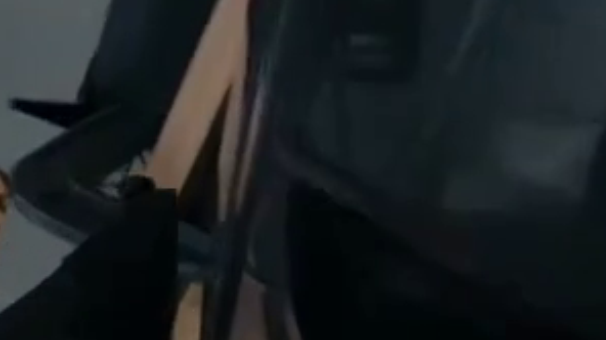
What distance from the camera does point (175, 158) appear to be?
308 millimetres

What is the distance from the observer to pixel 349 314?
83mm

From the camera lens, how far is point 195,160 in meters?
0.303

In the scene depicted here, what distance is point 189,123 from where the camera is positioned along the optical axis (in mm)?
303

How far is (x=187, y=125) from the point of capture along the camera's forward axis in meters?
0.304

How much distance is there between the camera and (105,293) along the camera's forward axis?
0.068m

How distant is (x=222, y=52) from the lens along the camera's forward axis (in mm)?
289

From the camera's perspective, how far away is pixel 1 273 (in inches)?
56.69
